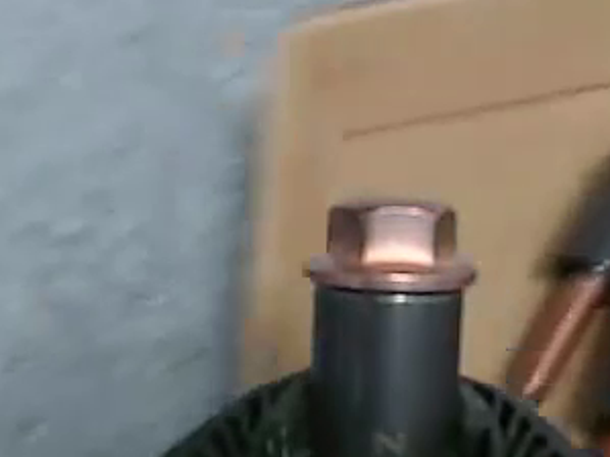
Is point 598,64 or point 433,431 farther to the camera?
point 598,64

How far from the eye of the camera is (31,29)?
37.3cm

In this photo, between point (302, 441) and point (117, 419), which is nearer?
point (302, 441)

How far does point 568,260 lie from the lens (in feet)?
0.688

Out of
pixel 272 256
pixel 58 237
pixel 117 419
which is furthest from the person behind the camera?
pixel 58 237

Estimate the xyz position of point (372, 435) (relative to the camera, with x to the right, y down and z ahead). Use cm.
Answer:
(0.8, 2.4, 10.7)

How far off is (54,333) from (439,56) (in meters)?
0.128

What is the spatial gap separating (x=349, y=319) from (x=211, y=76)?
8.92 inches

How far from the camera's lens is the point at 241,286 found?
250 mm

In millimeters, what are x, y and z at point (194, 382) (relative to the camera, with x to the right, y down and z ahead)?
(-27, 38, 232)

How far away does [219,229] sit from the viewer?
26.8 centimetres

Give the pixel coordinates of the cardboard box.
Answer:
(368, 68)

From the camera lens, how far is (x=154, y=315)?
25.2 centimetres

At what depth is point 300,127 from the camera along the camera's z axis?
232mm

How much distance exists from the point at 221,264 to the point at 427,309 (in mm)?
156

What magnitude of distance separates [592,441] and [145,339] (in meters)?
0.118

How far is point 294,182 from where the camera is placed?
21.5 centimetres

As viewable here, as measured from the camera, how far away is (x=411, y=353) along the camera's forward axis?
0.106 metres
